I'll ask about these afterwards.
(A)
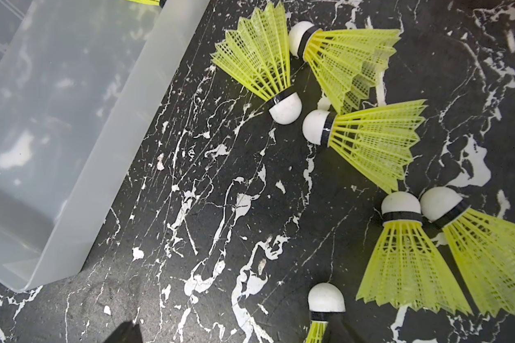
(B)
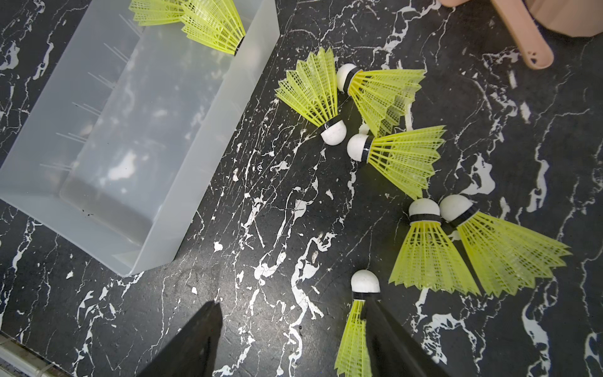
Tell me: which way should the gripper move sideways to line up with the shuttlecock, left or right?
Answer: right
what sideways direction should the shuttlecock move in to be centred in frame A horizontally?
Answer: left
